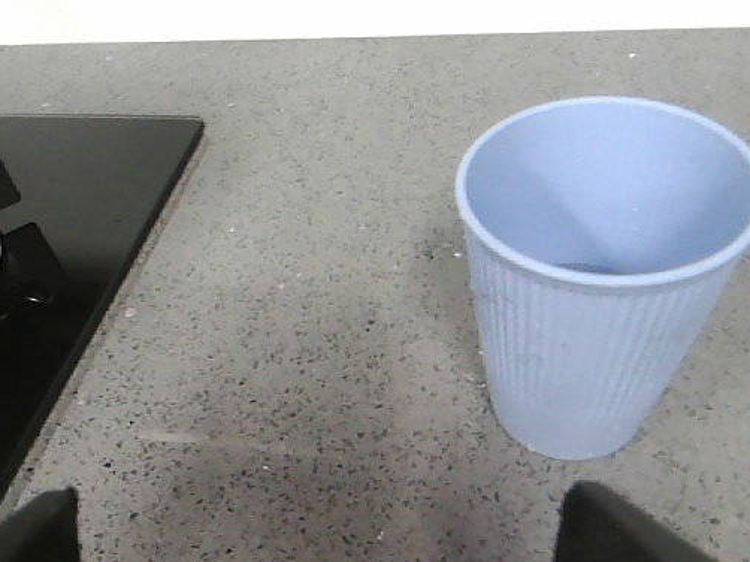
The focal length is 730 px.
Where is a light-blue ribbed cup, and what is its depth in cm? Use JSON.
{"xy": [614, 210], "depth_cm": 25.1}
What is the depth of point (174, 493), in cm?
28.3
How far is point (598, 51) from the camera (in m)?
0.44
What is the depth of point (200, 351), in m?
0.33
